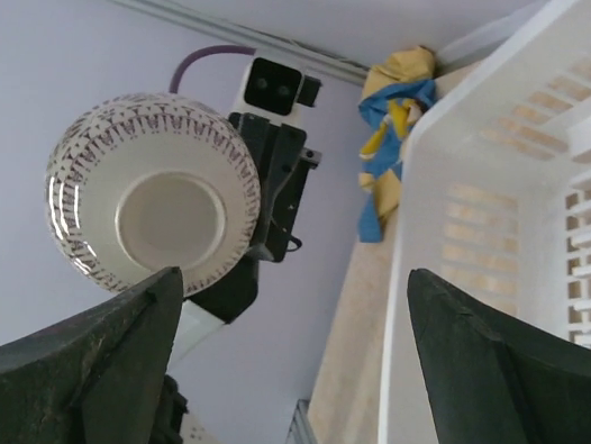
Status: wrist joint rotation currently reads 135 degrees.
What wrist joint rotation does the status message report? The reported wrist joint rotation is 135 degrees.
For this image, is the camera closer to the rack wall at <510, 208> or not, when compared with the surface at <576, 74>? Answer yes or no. No
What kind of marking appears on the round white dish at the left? A patterned band around the rim
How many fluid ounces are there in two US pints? 32 US fluid ounces
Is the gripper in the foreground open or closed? The gripper is open.
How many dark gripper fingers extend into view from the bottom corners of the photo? Two dark gripper fingers are visible.
